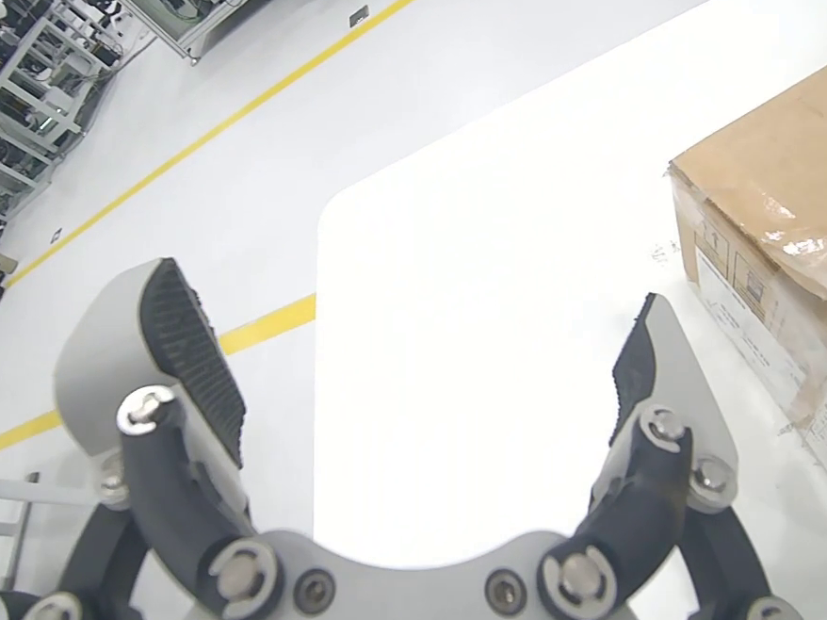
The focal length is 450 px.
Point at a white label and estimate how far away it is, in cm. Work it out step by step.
Pixel: (753, 331)
Endpoints: (697, 263), (796, 394)
Apparent span = √((796 - 697)² + (394 - 263)²) = 164 px
Real span ≈ 10.2 cm
Depth = focal length × real span / apparent span = 450 × 10.2 / 164 = 28.0 cm
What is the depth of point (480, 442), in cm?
41.7
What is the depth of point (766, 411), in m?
0.319
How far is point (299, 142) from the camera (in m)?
2.000
